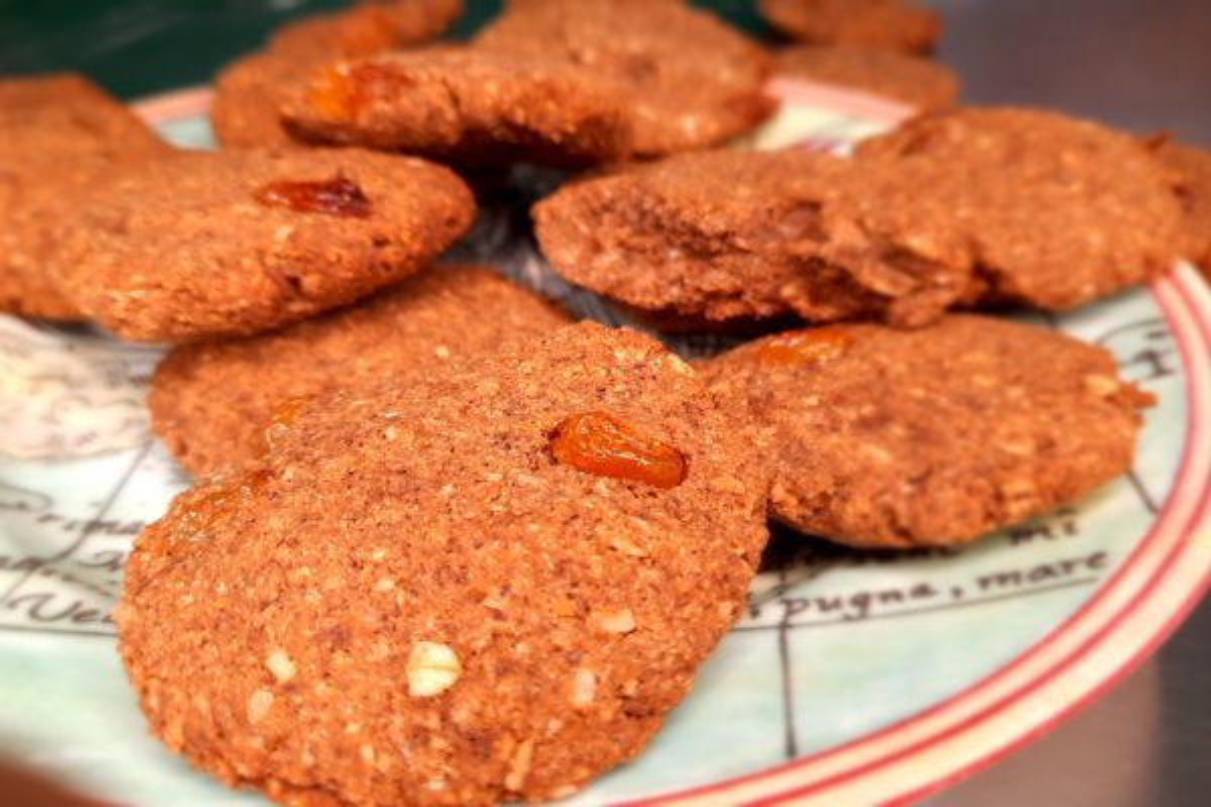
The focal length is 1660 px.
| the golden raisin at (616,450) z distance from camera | 17.6 centimetres |
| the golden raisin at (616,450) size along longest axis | 1.5 centimetres |
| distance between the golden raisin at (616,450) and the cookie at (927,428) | 4.3 centimetres |
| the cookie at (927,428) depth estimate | 19.7 centimetres |
